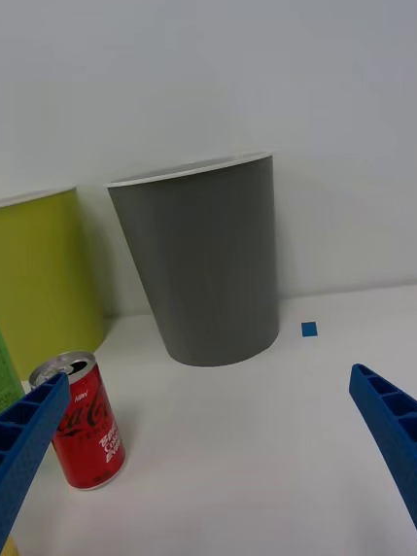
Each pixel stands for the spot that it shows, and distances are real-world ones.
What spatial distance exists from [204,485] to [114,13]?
55.9 centimetres

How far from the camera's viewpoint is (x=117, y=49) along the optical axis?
0.505 metres

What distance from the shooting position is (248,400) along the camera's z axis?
15.31 inches

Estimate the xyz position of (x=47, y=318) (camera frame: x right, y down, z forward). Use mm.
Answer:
(-206, 51, 487)

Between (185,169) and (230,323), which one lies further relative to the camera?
(185,169)

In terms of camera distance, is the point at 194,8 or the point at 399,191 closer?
the point at 194,8

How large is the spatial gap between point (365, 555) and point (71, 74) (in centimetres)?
61.1

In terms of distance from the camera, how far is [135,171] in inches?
22.28

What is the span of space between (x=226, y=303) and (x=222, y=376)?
0.084 m

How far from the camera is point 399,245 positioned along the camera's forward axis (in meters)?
0.561

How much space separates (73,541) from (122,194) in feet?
0.986

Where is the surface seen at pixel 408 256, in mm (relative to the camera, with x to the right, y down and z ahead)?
(300, -33, 565)

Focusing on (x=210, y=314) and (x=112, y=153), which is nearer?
(x=210, y=314)

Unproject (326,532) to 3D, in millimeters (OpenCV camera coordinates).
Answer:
(77, 167, 251)

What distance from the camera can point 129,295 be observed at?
640 millimetres

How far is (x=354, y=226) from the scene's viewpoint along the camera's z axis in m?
0.559

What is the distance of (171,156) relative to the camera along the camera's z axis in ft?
1.811

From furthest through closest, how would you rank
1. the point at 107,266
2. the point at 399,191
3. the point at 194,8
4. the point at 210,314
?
the point at 107,266
the point at 399,191
the point at 194,8
the point at 210,314

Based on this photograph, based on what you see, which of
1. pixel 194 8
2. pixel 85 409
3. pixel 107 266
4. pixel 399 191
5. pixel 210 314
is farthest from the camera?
pixel 107 266

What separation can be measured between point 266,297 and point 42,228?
28.3cm

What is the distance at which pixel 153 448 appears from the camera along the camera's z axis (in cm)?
35.0

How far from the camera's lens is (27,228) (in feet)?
1.463

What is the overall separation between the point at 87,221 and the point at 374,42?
0.471m
